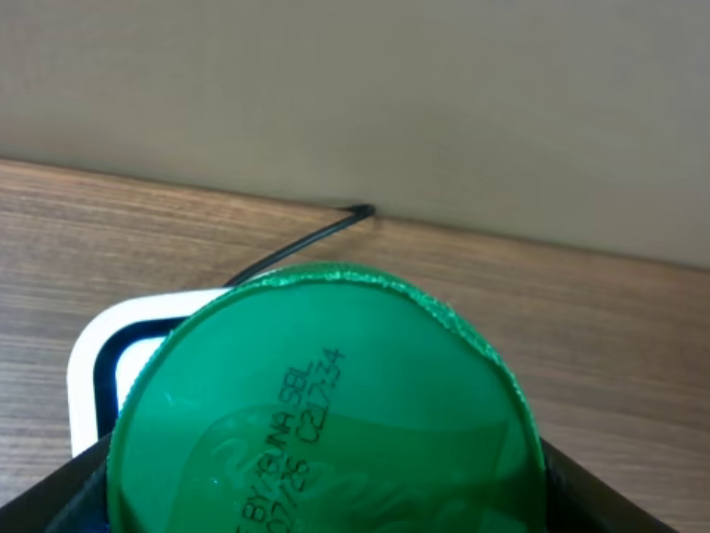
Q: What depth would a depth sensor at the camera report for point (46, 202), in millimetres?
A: Approximately 246 mm.
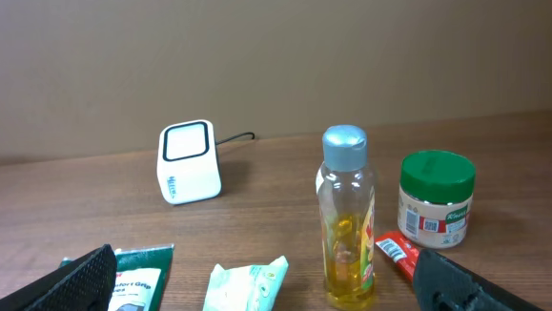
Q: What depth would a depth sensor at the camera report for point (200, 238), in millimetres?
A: Approximately 390 mm.
